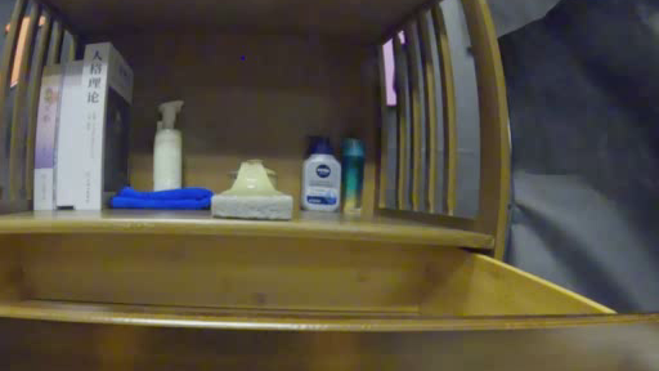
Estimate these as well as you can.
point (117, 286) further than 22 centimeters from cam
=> Yes
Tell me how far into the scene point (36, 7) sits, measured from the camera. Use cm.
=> 46.0
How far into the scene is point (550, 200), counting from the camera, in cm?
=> 98.2
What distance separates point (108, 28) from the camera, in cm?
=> 64.5
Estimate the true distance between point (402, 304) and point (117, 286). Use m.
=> 0.317
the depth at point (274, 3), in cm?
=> 61.6
